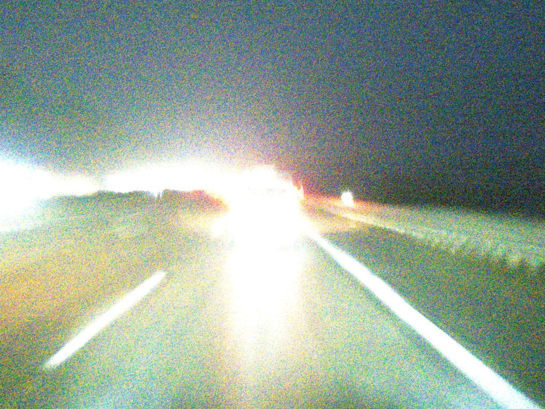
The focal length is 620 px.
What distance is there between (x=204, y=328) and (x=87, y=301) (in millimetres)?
2298

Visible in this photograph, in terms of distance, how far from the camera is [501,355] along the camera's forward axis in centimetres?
608

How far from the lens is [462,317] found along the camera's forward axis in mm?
7883

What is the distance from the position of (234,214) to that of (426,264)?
16.2ft

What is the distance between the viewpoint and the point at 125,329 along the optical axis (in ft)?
23.0

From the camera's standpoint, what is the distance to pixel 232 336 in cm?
665

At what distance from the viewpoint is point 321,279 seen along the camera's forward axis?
11.4 meters

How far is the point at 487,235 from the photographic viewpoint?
1463 centimetres

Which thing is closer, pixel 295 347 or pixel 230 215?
pixel 295 347

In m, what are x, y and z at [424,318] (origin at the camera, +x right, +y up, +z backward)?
(1.93, -1.38, -7.85)

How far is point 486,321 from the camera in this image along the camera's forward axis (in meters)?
7.74

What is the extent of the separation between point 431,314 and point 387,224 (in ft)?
64.2

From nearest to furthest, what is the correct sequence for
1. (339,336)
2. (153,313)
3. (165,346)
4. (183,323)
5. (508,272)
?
(165,346) → (339,336) → (183,323) → (153,313) → (508,272)

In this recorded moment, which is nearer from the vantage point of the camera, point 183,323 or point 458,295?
point 183,323

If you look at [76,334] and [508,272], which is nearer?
[76,334]

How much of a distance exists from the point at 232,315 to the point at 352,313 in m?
1.58

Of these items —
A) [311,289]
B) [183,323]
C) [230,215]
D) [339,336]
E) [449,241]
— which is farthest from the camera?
[449,241]

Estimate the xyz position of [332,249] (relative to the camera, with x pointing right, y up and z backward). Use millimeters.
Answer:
(1705, -1198, -17431)

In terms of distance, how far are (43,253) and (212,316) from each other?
27.0 ft

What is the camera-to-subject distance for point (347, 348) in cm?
630

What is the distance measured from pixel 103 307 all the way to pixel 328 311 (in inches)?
117

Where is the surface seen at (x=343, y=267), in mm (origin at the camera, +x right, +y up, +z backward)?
(1539, -1291, -13351)

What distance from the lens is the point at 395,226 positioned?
83.8 feet
